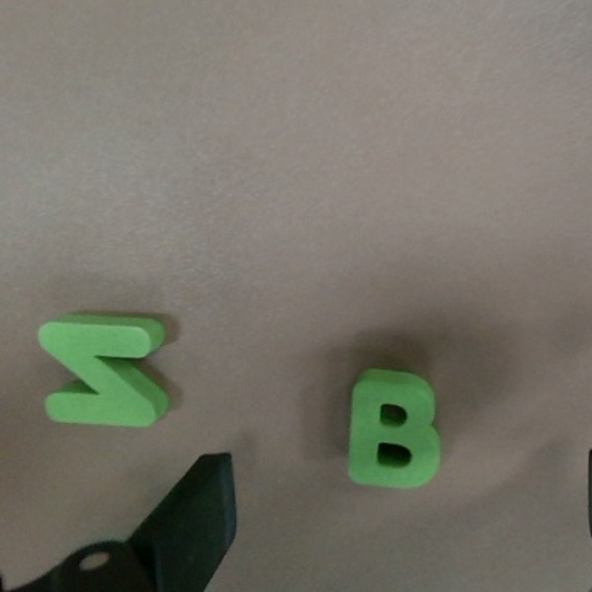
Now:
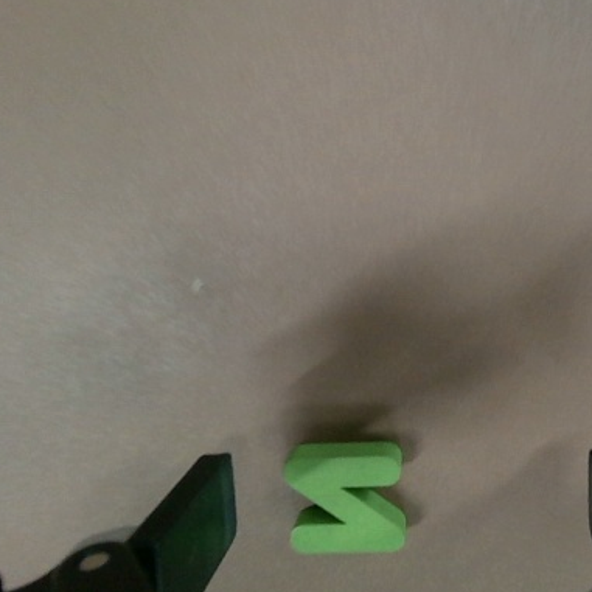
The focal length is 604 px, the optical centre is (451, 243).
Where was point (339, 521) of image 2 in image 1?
[93, 391]
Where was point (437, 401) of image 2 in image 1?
[201, 281]
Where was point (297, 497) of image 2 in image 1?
[65, 370]
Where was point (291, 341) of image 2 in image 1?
[61, 206]
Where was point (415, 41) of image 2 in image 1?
out of view
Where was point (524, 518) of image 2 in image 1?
[287, 412]
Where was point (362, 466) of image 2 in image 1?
[115, 335]
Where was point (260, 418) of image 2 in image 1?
[30, 284]
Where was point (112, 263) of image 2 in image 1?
out of view
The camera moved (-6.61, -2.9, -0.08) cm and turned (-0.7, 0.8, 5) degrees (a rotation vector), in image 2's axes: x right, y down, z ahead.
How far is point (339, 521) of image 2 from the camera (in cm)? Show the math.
Match in image 1: (93, 391)
Lens distortion: small
With the camera's turn undone = (93, 391) rotated by (0.7, -0.8, -5) degrees = (97, 416)
Disparity in x = 97 - 339 = -242 px
Pixels from centre = 97 - 451 = -354 px
Depth = (focal length * move right - pixels from centre * move ahead) / disparity = (604 * (-6.61) - (-354) * (-0.08)) / (-242) = (-3992.44 - 28.32) / (-242) = -4020.76 / (-242) = 16.6 cm
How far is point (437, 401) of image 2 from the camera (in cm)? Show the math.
Match in image 1: (201, 281)
Lens distortion: small
With the camera's turn undone = (201, 281) rotated by (0.7, -0.8, -5) degrees = (195, 296)
Disparity in x = 195 - 437 = -242 px
Pixels from centre = 195 - 451 = -256 px
Depth = (focal length * move right - pixels from centre * move ahead) / disparity = (604 * (-6.61) - (-256) * (-0.08)) / (-242) = (-3992.44 - 20.48) / (-242) = -4012.92 / (-242) = 16.6 cm
